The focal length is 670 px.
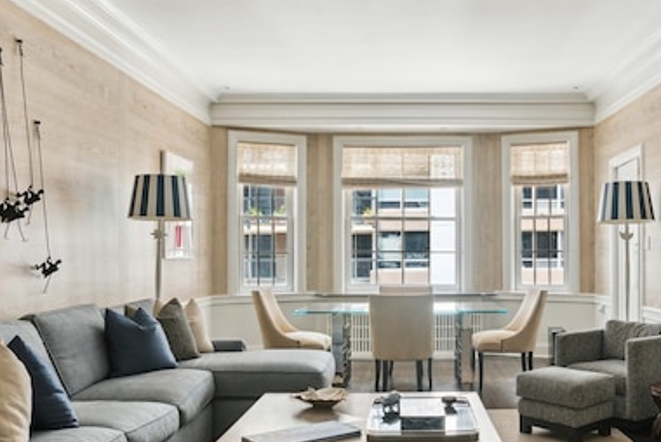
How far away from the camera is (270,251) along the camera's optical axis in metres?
7.42

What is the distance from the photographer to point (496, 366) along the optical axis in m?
6.71

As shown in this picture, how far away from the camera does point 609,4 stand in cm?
437

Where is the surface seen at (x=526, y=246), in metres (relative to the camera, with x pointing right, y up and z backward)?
(2.19, -0.28, -7.32)

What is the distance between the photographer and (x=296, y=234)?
7.47 metres

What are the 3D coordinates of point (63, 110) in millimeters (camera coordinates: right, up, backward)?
(-1663, 685, -4298)

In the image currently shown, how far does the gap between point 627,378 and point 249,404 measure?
94.4 inches

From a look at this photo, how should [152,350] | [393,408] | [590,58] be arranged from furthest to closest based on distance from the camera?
[590,58], [152,350], [393,408]

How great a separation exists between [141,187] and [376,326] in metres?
2.15

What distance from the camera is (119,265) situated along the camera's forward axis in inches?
196

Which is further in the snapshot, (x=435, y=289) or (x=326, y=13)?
(x=435, y=289)

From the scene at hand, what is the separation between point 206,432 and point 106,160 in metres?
2.07

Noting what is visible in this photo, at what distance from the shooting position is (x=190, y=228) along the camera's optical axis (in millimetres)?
6442

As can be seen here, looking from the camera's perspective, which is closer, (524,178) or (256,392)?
(256,392)

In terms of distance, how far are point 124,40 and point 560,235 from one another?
4829 mm

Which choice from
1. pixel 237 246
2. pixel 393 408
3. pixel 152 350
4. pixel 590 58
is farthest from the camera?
pixel 237 246

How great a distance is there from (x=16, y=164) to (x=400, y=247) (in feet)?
15.0

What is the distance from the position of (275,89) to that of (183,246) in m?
1.87

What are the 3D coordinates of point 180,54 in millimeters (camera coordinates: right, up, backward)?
(-1246, 1378, -5695)

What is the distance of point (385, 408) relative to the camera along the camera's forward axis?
10.4 feet

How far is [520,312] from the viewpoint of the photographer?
20.0 ft

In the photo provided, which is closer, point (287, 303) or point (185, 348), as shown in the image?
point (185, 348)

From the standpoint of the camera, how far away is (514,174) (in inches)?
289
